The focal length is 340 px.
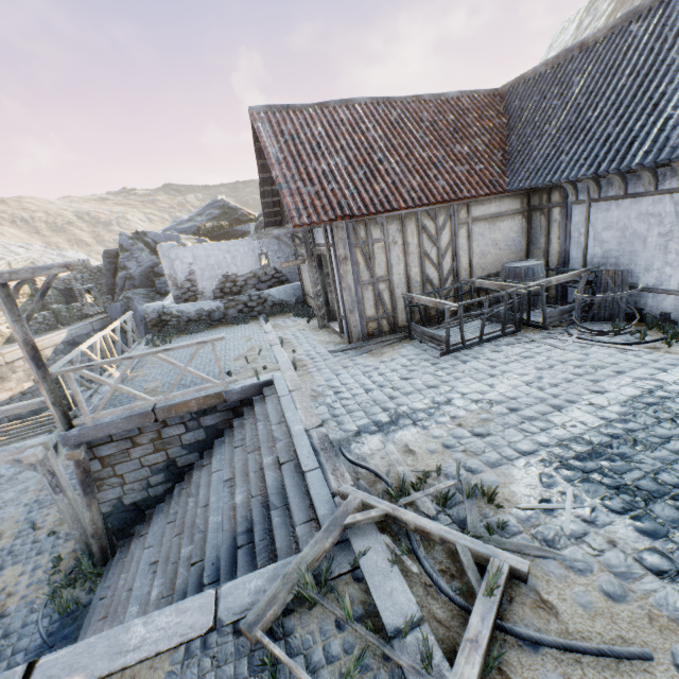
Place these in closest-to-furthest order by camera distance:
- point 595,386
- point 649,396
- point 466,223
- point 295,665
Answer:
point 295,665, point 649,396, point 595,386, point 466,223

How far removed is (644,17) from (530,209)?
3.86 metres

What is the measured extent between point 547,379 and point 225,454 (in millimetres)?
5796

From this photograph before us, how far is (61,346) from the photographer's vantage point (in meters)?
16.5

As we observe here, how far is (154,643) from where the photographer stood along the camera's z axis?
2.65 m

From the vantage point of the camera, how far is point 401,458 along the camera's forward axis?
4.18 metres

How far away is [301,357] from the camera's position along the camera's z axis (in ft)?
26.8

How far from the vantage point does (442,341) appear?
22.7ft

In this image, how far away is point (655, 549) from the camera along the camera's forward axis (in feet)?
8.87

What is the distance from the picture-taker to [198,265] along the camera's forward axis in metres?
12.9

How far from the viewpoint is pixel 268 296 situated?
1309 centimetres

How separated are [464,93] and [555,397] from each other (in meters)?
9.94

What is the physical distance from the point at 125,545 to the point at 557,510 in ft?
26.5

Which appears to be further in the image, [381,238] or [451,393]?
[381,238]

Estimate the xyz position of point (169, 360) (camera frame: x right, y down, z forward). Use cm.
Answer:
(-328, 40, 653)

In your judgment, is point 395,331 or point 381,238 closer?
point 381,238

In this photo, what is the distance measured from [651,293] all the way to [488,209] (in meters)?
3.79

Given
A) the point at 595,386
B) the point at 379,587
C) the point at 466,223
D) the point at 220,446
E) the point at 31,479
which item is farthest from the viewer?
the point at 31,479

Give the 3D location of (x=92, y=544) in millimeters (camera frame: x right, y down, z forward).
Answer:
(-5140, 4278, 7074)

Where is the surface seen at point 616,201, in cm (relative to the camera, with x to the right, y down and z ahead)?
(562, -281, 688)

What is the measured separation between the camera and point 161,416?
6.75 m

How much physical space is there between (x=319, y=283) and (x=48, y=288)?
6011 millimetres

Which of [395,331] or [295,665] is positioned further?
[395,331]
